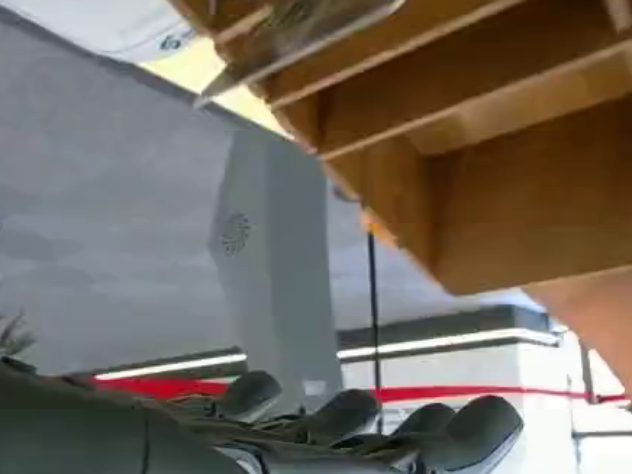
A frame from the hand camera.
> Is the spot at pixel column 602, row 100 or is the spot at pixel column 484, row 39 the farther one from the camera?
The spot at pixel column 602, row 100
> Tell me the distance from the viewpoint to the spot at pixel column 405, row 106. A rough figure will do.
198mm
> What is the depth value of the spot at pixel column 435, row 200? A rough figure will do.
266mm
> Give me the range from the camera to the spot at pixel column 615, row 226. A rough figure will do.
216mm
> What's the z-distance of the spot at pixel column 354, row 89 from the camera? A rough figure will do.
214mm
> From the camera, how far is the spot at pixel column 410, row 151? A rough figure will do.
266mm
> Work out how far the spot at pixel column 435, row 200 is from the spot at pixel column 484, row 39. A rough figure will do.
90mm
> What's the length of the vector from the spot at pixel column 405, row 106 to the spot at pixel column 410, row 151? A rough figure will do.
69mm
